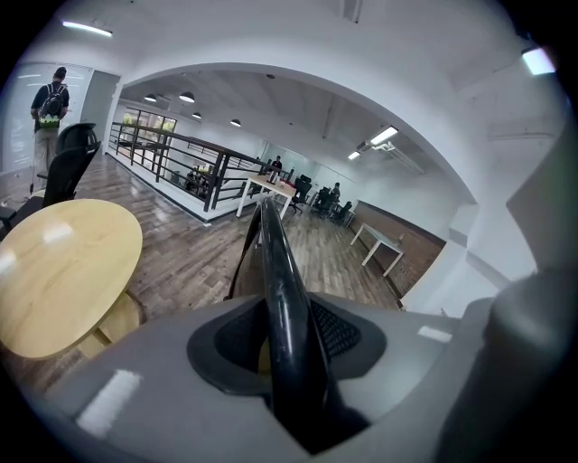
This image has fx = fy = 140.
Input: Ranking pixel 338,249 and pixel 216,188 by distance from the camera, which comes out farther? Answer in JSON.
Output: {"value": "pixel 338,249"}
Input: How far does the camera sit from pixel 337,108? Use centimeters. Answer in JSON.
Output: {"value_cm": 294}
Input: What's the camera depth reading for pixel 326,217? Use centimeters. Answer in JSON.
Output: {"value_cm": 537}
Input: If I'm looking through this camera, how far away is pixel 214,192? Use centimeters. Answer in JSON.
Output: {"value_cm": 181}
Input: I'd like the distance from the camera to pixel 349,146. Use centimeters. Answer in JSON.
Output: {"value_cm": 470}
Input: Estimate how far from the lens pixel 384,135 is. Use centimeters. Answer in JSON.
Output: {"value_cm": 228}
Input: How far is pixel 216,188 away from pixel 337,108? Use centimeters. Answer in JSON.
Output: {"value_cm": 395}
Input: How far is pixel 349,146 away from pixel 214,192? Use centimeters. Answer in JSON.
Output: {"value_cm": 541}
